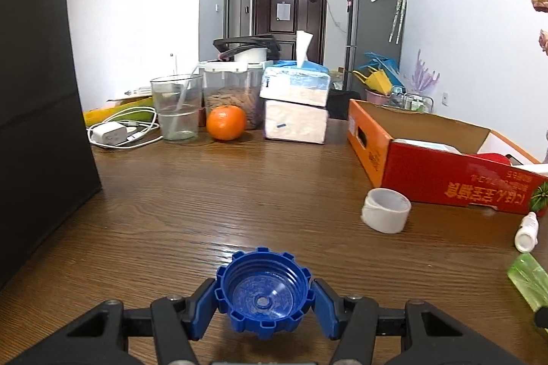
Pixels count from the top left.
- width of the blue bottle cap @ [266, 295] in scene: 47 mm.
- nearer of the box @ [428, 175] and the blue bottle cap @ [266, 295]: The blue bottle cap.
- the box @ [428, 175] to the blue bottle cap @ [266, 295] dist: 243 mm.
